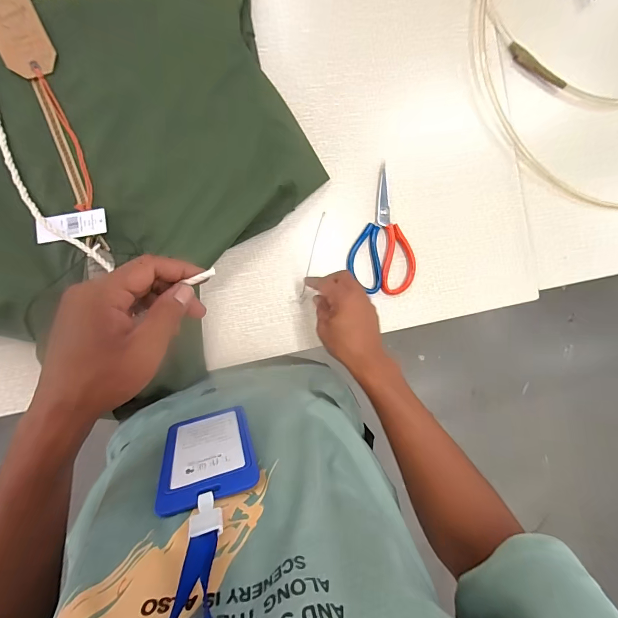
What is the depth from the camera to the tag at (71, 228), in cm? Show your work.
Opposite edges: (35, 232), (106, 221)
Actual span across the view ≈ 9.0 cm
Span in pixels = √((106 − 35)² + (232 − 221)²) = 72 px
Focal length ≈ 340 px
Depth = focal length × actual span / span in pixels = 340 × 9.0 / 72 = 42.5 cm
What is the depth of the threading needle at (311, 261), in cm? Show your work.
Opposite edges: (324, 211), (300, 299)
Actual span across the view ≈ 13.5 cm
Span in pixels = √((324 − 300)² + (299 − 211)²) = 91 px
Depth = focal length × actual span / span in pixels = 340 × 13.5 / 91 = 50.4 cm
